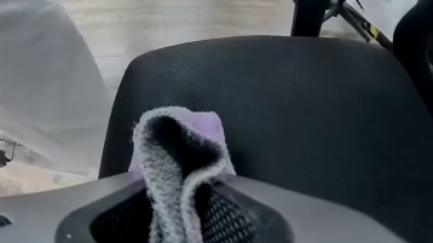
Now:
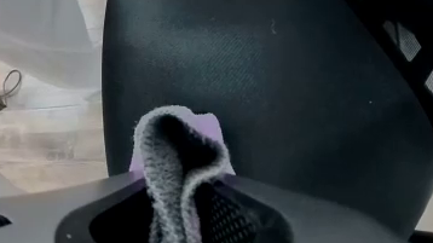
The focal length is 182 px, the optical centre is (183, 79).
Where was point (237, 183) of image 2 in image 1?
on the gripper
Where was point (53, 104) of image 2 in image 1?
[61, 167]
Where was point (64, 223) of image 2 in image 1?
on the gripper
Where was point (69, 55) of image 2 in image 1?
[76, 136]
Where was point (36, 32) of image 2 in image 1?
[33, 117]
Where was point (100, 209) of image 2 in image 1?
on the gripper
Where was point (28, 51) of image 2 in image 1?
[26, 131]
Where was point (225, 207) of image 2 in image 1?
on the gripper
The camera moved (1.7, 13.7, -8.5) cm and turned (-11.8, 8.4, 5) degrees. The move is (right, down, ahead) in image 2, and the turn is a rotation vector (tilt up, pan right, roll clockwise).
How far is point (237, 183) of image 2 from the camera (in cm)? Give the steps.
Match in image 1: it moves with the camera, so can't triangulate
Depth by eye ≈ 8.3 cm
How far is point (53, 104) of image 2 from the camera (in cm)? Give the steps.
Match in image 1: (61, 167)
Lens distortion: too large to triangulate
Depth by eye ≈ 59.0 cm
